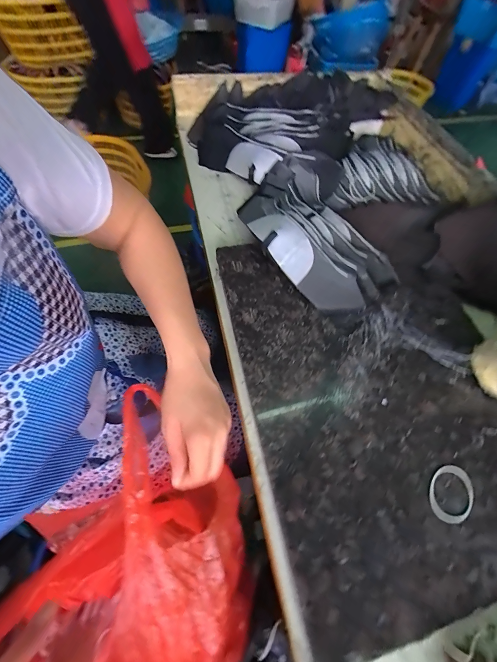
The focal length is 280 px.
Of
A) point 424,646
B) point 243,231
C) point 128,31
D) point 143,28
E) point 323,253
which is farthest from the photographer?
point 143,28

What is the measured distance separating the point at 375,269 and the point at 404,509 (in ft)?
1.009

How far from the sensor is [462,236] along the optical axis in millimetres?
475

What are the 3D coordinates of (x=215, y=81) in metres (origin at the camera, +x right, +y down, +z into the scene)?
(-0.080, -0.604, 0.676)

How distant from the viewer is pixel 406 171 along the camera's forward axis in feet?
1.959

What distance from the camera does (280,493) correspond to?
294 millimetres

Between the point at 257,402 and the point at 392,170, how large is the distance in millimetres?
568

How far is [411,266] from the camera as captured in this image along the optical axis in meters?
0.458

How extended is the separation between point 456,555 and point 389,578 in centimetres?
7.5

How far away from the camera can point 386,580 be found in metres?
0.264

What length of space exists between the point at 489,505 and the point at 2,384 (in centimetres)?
47.0

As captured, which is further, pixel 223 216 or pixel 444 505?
pixel 223 216

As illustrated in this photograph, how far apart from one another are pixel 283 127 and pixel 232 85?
0.696 ft

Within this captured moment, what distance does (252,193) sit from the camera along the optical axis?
563 millimetres

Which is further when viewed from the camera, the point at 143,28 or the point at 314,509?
the point at 143,28

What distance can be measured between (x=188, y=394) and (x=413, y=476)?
26.4 centimetres

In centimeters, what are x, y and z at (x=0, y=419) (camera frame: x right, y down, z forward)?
(-17.4, 6.2, 19.6)

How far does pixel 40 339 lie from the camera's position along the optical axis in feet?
0.643

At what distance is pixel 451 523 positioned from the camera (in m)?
0.291

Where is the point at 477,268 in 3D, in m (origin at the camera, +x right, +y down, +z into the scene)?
(0.389, -0.106, 0.475)

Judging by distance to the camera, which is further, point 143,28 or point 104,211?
point 143,28

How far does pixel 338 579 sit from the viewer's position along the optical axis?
263 millimetres

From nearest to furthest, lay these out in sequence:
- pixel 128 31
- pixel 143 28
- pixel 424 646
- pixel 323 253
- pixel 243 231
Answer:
1. pixel 424 646
2. pixel 323 253
3. pixel 243 231
4. pixel 128 31
5. pixel 143 28
